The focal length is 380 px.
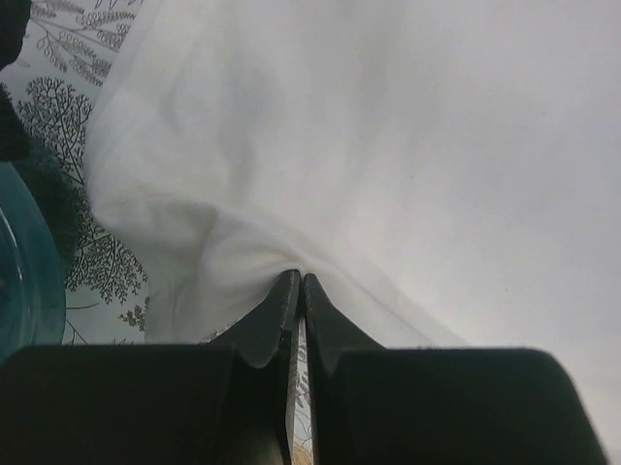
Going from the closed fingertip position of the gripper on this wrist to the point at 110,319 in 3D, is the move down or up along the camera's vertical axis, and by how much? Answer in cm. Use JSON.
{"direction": "down", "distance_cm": 2.9}

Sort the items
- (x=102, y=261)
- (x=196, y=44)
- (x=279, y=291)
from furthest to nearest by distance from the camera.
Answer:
(x=102, y=261)
(x=196, y=44)
(x=279, y=291)

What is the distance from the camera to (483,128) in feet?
0.611

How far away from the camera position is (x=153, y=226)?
0.603 feet

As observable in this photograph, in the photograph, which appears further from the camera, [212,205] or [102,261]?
[102,261]

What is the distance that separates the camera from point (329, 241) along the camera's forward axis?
19.6 centimetres

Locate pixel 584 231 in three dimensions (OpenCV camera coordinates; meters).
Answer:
(0.150, -0.003, 0.200)

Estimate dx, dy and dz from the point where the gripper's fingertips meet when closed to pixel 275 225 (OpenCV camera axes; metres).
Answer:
(-0.012, -0.023, 0.039)

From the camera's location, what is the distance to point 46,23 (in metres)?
0.172

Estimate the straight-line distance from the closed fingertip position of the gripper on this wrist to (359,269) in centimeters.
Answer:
6.1

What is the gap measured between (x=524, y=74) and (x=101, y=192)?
0.210 m

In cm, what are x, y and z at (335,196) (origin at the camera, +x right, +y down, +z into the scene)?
(1.6, -2.0, 19.2)

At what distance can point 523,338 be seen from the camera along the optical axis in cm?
21.7

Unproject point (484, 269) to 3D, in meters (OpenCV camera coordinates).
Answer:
(0.099, 0.018, 0.206)

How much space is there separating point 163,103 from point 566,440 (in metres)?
0.191

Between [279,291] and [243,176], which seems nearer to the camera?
[279,291]

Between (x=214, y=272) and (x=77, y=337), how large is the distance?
10.1 centimetres

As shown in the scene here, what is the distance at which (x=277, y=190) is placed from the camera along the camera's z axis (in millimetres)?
188

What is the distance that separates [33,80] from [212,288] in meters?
0.130

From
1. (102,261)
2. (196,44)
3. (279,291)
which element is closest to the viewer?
(279,291)

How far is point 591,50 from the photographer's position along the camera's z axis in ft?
0.581

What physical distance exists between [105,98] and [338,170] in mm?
116

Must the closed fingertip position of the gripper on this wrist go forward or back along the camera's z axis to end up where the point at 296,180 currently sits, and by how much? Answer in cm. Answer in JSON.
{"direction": "forward", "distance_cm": 3.9}

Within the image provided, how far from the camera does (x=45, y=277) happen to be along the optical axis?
0.123 meters

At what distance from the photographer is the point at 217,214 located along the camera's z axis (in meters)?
0.182

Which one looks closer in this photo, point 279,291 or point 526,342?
point 279,291

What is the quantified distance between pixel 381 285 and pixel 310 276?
0.262 feet
